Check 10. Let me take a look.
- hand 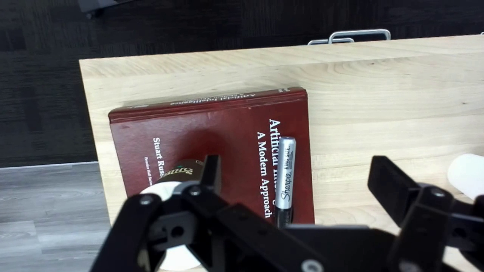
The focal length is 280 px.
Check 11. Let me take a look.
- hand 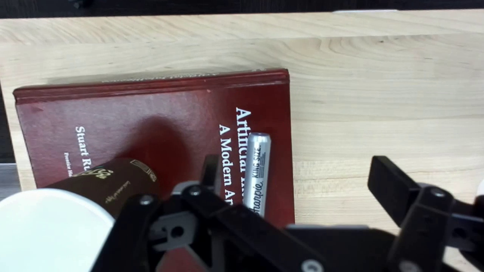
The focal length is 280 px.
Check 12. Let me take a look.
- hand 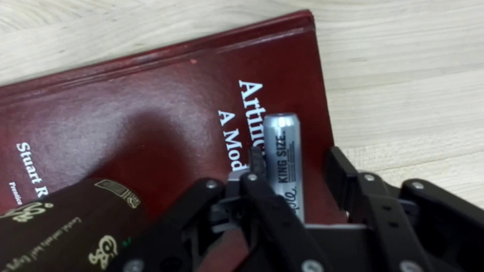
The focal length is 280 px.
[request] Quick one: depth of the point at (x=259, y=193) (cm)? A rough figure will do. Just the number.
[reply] 11
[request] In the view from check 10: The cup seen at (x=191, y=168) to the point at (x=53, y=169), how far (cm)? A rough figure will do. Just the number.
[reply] 129
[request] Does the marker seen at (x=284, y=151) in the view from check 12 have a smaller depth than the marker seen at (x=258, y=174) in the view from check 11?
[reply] Yes.
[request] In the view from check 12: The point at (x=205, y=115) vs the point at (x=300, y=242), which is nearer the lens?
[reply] point at (x=300, y=242)
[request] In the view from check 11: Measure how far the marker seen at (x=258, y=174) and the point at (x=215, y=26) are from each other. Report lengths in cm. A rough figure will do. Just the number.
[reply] 15
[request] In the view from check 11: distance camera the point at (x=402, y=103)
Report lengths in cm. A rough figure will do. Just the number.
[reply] 29
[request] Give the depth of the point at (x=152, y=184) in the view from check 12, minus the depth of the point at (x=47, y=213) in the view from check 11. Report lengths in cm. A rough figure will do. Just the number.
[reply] 3
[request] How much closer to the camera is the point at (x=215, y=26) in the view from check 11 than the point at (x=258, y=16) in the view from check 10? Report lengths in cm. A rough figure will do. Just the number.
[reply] 91
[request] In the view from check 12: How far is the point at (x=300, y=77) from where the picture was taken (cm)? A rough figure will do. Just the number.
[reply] 16
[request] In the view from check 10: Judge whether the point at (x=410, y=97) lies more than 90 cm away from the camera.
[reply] No.
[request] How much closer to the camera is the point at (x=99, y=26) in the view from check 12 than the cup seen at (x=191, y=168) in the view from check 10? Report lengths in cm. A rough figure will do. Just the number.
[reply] 11
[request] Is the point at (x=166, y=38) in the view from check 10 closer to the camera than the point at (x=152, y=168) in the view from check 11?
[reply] No.
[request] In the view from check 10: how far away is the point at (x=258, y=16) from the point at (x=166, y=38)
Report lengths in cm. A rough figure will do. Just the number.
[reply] 40
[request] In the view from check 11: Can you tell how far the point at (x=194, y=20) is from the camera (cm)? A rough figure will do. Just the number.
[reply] 27
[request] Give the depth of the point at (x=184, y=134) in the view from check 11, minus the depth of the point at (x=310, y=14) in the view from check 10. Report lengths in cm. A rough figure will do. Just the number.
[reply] -94
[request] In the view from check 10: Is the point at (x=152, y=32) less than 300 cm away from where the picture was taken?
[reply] Yes.
